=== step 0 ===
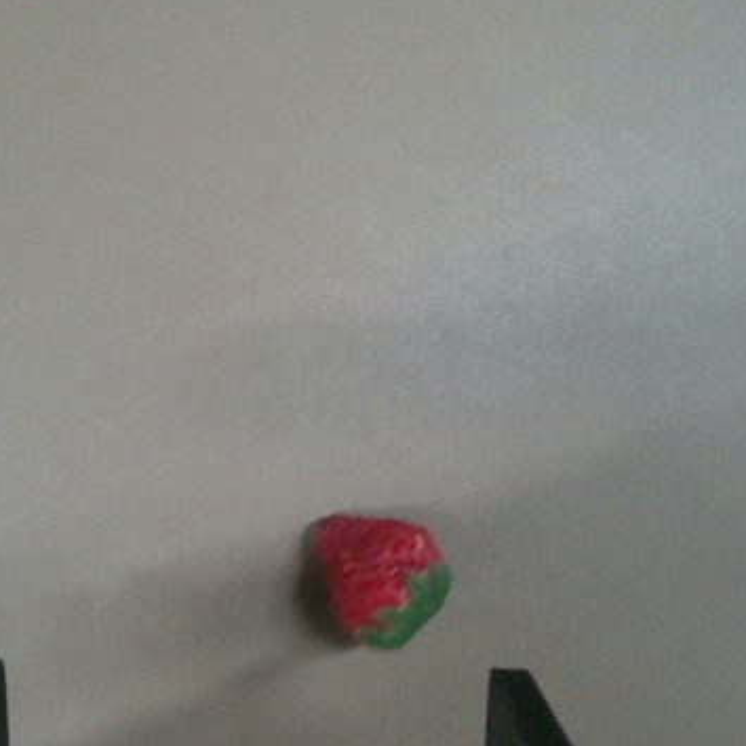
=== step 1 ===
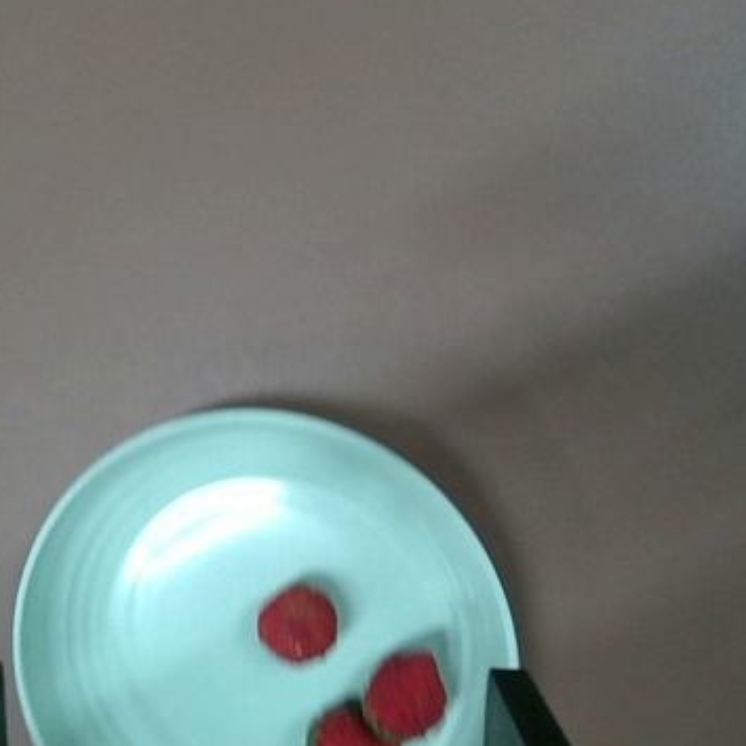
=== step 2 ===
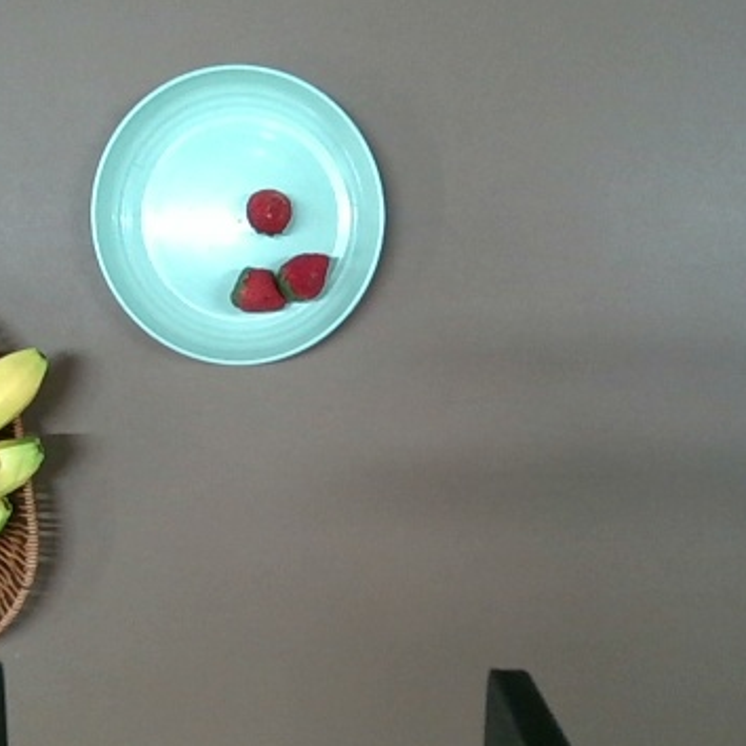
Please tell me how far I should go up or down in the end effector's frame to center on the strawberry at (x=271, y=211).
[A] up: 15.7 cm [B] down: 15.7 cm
[A] up: 15.7 cm
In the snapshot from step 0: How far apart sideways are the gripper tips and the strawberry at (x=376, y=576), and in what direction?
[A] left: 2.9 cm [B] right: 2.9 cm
[B] right: 2.9 cm
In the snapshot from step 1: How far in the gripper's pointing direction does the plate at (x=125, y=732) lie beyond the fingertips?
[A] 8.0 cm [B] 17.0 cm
[B] 17.0 cm
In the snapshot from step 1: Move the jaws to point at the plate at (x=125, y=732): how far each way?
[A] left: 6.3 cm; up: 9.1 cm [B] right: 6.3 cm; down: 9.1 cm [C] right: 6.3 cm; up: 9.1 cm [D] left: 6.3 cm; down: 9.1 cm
[D] left: 6.3 cm; down: 9.1 cm
